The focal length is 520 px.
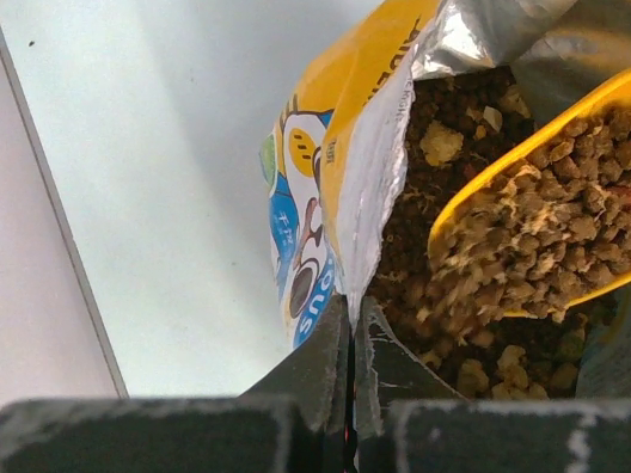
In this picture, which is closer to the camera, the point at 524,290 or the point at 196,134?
the point at 524,290

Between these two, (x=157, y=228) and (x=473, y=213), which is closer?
(x=473, y=213)

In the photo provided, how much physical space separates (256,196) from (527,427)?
0.423m

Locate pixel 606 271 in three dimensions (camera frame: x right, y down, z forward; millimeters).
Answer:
(94, 11, 158)

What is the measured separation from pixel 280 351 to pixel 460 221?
0.301 m

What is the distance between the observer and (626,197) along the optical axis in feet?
0.506

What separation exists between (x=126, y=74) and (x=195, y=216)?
145 millimetres

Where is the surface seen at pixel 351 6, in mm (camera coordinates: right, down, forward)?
(31, -188, 420)

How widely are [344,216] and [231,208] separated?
33.9 cm

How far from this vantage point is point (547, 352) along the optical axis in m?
0.270

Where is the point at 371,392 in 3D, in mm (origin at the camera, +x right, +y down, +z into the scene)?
(9, 25, 80)

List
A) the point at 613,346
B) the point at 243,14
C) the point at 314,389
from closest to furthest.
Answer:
1. the point at 314,389
2. the point at 613,346
3. the point at 243,14

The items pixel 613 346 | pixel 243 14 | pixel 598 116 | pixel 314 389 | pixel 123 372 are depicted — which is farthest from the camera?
pixel 123 372

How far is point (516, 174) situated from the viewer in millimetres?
162

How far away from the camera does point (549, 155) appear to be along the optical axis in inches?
6.31

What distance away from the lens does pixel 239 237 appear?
453 millimetres

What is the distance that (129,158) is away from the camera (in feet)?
1.578

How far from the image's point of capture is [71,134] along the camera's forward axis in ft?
1.633

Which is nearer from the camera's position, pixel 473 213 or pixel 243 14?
pixel 473 213

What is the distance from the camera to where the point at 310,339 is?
0.107 meters

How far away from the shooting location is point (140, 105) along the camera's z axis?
1.565ft

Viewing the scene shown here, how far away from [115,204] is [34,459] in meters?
0.483

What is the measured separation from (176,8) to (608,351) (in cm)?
43.3
